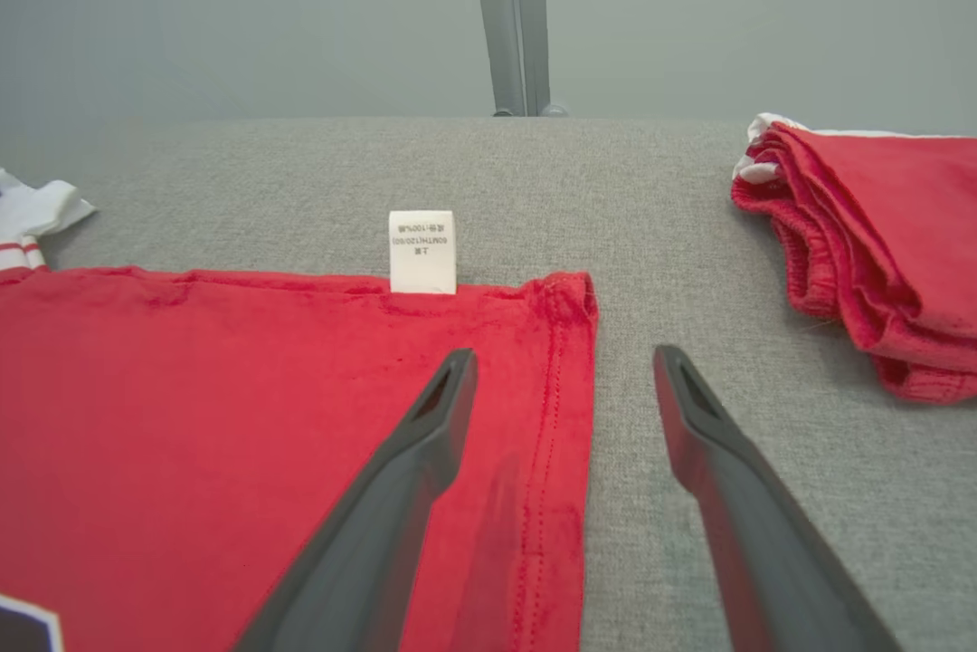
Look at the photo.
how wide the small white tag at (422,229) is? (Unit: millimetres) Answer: About 26 millimetres.
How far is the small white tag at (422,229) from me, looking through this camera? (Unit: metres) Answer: Estimated at 0.174 metres.
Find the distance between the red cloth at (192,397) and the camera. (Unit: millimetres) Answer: Close to 160 millimetres.
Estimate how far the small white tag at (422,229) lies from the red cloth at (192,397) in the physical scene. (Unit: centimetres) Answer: Just about 10.4 centimetres.
